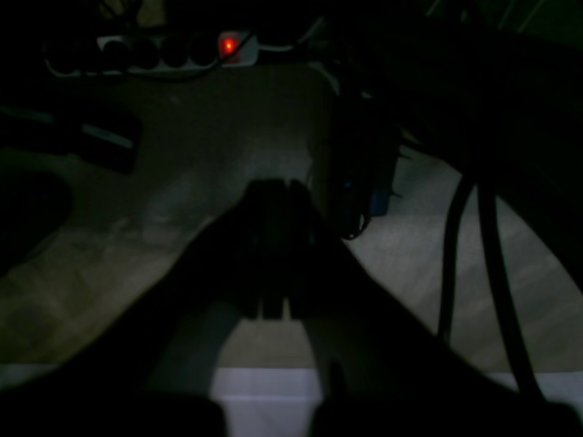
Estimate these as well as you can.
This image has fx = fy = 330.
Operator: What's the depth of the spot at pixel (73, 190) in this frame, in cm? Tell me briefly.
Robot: 66.9 centimeters.
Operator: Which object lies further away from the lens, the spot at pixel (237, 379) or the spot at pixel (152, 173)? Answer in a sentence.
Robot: The spot at pixel (237, 379) is more distant.
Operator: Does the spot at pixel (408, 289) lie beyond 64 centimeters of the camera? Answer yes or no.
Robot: Yes
